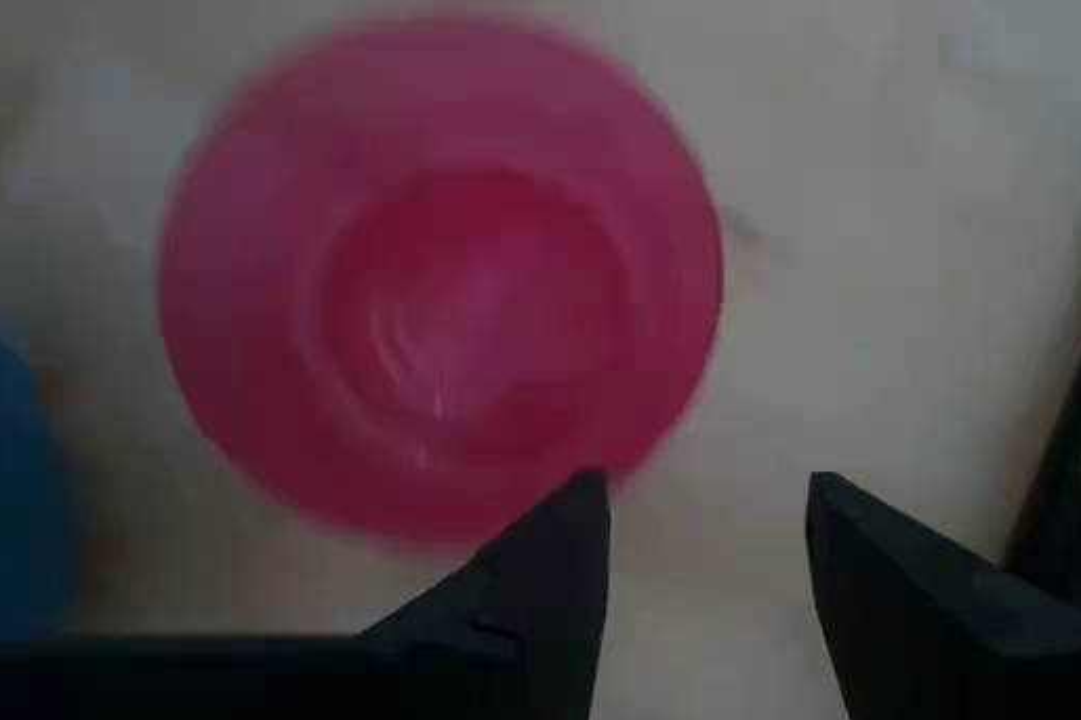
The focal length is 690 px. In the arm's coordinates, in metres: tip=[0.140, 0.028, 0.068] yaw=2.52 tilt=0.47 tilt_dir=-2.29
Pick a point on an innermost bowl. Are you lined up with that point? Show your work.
Innermost bowl: pixel (474, 329)
Where the gripper would land: (666, 478)
Offset right in the picture ≈ -0.053 m
Offset up in the picture ≈ 0.041 m
Picture right, in the arm's axes = (cos(yaw), sin(yaw)) = (cos(2.52), sin(2.52)) = (-0.813, 0.582)
Picture up, in the arm's axes = (-sin(yaw), cos(yaw)) = (-0.582, -0.813)
Move = offset right × picture right + offset up × picture up = -0.053 × (-0.813, 0.582) + 0.041 × (-0.582, -0.813) = (0.019, -0.064) m
New position = tip + move = (0.140, 0.028) + (0.019, -0.064) = (0.159, -0.036) m
Length of the move = √(0.019² + (-0.064)²) = 0.067 m
Lined up (within 0.02 m)? 0.067 ≥ 0.02, so no
